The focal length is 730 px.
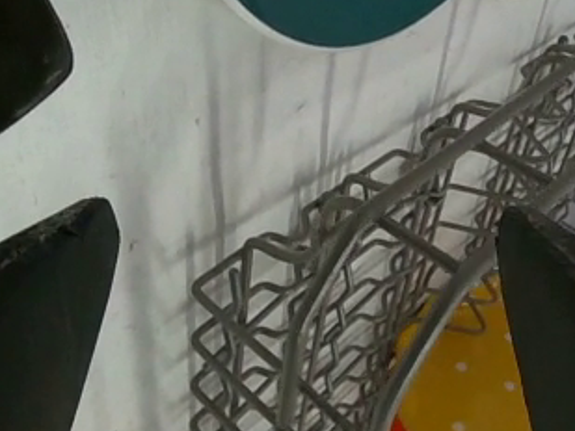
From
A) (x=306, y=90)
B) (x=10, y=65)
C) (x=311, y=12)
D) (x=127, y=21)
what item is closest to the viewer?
(x=10, y=65)

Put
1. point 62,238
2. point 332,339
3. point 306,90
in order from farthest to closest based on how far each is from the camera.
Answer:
point 332,339 > point 306,90 > point 62,238

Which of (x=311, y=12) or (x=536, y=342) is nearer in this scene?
(x=536, y=342)

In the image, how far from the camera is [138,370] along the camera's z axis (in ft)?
0.96

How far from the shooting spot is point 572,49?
440 millimetres

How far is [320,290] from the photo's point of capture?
214mm

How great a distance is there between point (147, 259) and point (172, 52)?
0.256 feet

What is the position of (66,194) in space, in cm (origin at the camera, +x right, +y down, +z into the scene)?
(-6.4, -0.7, 21.5)

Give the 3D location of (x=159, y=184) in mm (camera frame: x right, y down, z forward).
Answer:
(-42, -11, 243)

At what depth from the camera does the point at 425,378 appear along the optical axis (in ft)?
1.53

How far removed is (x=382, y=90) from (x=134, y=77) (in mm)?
136

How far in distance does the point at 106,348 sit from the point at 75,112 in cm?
10.2

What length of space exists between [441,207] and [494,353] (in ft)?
0.41

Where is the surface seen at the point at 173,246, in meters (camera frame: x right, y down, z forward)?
(-0.040, 0.010, 0.266)

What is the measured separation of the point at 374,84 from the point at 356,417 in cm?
27.5

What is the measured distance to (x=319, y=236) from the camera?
12.48 inches

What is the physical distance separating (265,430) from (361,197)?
0.489 feet

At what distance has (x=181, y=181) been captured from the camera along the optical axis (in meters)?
0.25

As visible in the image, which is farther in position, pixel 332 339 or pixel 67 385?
pixel 332 339

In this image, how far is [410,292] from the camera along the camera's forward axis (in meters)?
0.46

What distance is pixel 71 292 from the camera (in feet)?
0.42

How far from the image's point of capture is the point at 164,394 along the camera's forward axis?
0.32 m

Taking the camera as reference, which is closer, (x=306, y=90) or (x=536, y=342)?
(x=536, y=342)
